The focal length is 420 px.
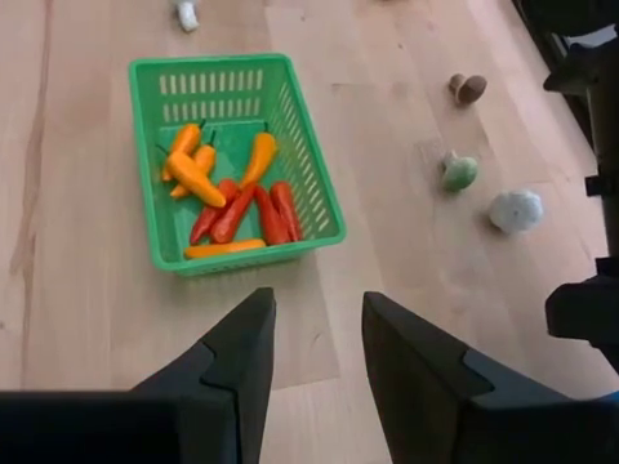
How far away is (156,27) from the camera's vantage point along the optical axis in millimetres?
363

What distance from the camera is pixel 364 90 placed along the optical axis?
386 mm

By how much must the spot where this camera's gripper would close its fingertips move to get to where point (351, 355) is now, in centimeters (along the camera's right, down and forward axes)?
(2.3, 6.3, 17.1)

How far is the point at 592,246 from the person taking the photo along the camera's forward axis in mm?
368

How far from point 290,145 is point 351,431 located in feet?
0.644

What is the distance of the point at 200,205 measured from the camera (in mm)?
295

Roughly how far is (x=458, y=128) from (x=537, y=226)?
11.0 centimetres

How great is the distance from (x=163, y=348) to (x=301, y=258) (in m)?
0.111

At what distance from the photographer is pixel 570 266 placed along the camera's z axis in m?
0.354

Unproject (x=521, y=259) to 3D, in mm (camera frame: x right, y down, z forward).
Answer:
(170, 22, 346)

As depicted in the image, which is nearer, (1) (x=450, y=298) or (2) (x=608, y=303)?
(2) (x=608, y=303)

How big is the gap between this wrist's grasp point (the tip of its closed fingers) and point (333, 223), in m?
0.151

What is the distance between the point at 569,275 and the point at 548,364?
0.265 ft

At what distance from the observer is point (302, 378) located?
266mm

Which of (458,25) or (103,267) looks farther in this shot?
(458,25)

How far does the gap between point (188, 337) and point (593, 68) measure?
10.52 inches

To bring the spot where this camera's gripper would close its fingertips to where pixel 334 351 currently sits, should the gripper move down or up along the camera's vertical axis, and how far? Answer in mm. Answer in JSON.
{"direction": "down", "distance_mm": 60}

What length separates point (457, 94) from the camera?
40.0 centimetres

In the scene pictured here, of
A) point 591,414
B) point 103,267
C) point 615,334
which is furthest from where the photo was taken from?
point 103,267

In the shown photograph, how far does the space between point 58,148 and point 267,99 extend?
0.158 metres

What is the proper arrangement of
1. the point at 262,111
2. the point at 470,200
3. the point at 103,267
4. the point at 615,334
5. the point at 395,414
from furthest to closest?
the point at 470,200 → the point at 262,111 → the point at 103,267 → the point at 615,334 → the point at 395,414

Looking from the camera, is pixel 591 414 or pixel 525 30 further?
pixel 525 30

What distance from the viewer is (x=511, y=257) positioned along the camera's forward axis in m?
0.344

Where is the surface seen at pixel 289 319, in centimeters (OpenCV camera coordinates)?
(-1.4, 5.8, 28.1)

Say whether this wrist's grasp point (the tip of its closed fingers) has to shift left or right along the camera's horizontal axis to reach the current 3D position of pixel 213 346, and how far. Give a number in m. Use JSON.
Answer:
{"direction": "left", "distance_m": 0.021}

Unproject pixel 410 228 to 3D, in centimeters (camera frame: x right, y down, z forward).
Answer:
(7.9, -0.2, 33.4)

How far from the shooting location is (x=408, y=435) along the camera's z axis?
79mm
